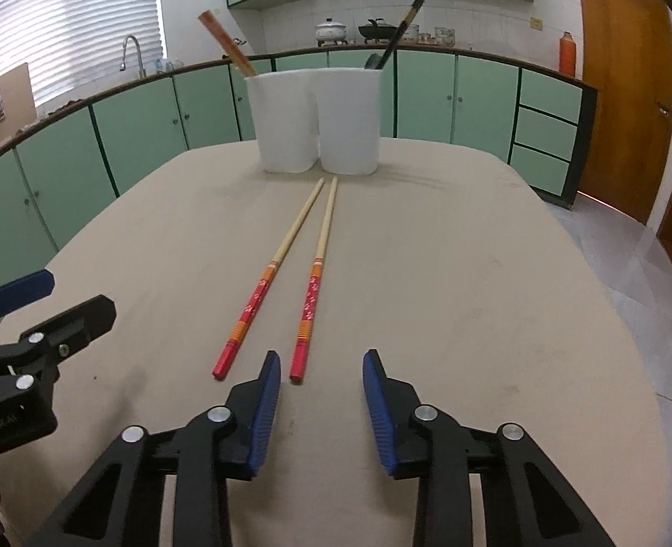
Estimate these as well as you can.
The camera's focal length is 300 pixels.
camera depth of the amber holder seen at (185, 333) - not in this picture
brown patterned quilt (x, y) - not in this picture
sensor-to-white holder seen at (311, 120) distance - 0.293 m
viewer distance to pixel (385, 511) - 0.082 m
